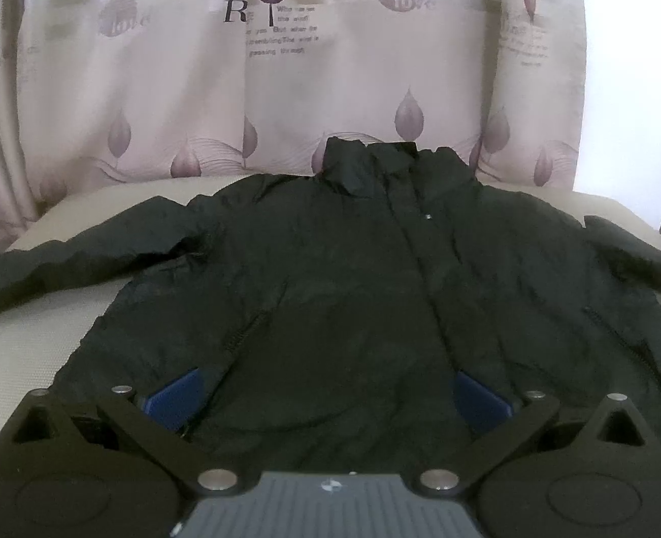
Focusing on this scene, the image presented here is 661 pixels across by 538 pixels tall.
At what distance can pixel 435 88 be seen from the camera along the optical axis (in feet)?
1.86

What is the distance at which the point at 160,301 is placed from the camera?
299 mm

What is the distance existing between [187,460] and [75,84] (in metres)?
0.67

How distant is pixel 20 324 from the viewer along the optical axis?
0.29 metres

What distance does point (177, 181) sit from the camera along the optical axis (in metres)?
0.60

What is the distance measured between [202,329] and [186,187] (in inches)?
15.04

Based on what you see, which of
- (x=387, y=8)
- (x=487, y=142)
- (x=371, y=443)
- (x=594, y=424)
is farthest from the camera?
(x=487, y=142)

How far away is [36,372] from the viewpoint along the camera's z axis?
0.789 ft

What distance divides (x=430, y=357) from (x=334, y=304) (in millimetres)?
91

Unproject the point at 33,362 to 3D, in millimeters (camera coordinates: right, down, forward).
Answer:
(-264, 80, 250)

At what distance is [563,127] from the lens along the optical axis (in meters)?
0.60

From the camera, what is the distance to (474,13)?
1.601ft

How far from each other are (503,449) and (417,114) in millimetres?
619

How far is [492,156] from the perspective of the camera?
61.9 centimetres

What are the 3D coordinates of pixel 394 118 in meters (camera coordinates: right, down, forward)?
(0.108, -0.254, 0.598)

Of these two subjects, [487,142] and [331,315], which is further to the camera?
[487,142]

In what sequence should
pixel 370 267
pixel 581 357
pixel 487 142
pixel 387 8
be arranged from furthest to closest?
1. pixel 487 142
2. pixel 387 8
3. pixel 370 267
4. pixel 581 357

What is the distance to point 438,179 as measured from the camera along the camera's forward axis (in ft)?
1.76

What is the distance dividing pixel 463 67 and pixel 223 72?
397 millimetres

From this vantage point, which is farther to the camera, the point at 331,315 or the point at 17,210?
the point at 17,210

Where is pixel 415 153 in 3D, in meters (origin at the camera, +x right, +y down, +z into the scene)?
(0.135, -0.186, 0.576)

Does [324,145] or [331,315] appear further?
[324,145]

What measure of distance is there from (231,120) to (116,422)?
0.59m
